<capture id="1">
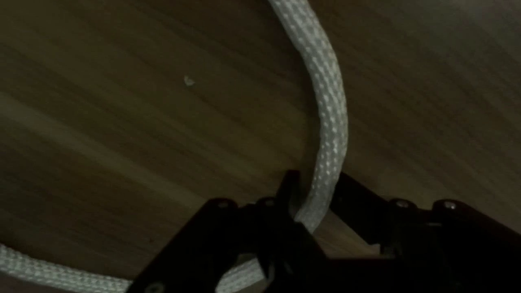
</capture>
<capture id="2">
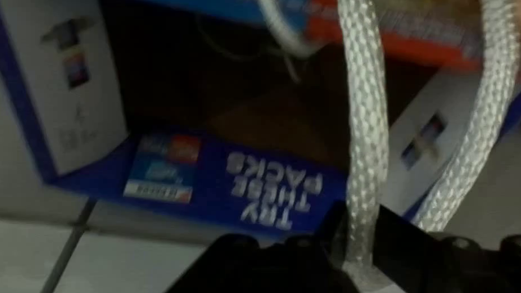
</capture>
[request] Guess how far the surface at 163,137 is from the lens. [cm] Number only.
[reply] 33.1
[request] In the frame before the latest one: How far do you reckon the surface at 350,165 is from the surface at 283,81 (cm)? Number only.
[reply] 6.1
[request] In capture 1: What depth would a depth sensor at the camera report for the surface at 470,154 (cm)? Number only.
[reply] 16.1
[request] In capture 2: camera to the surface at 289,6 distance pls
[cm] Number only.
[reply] 17.8
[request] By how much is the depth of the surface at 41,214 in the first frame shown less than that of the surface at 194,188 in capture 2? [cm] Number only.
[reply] 11.0
